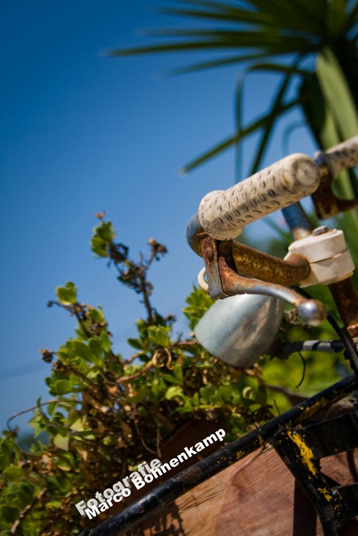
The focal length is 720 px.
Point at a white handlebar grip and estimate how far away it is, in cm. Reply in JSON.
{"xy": [258, 196], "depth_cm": 56.5}
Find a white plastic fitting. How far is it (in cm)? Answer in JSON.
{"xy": [324, 257], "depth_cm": 67.5}
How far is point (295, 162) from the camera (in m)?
0.543
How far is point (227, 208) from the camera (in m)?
0.590
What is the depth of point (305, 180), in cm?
54.4
